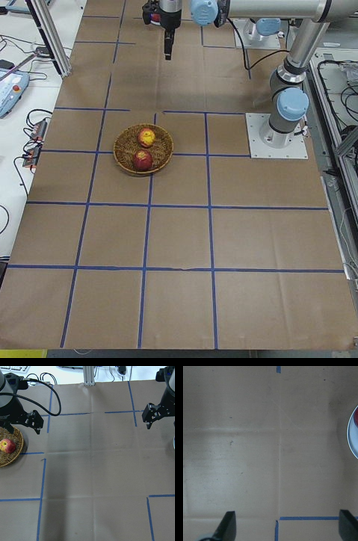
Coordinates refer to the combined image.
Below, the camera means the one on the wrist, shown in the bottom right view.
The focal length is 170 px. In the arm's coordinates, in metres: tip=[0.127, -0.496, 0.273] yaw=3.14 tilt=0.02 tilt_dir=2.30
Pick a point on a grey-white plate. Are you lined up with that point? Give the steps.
Grey-white plate: pixel (357, 444)
Spot straight below the gripper: (277, 464)
Gap right in the picture ≈ 0.194 m
Gap up in the picture ≈ 0.046 m
Picture right, in the arm's axes = (cos(yaw), sin(yaw)) = (cos(3.14), sin(3.14)) = (-1.000, 0.002)
Picture up, in the arm's axes = (-sin(yaw), cos(yaw)) = (-0.002, -1.000)
Move = gap right × picture right + gap up × picture up = 0.194 × (-1.000, 0.002) + 0.046 × (-0.002, -1.000) = (-0.194, -0.046) m
New position = tip + move = (0.127, -0.496) + (-0.194, -0.046) = (-0.067, -0.542) m
Length of the move = √((-0.194)² + (-0.046)²) = 0.199 m
Lined up (within 0.02 m)? 0.199 ≥ 0.02, so no
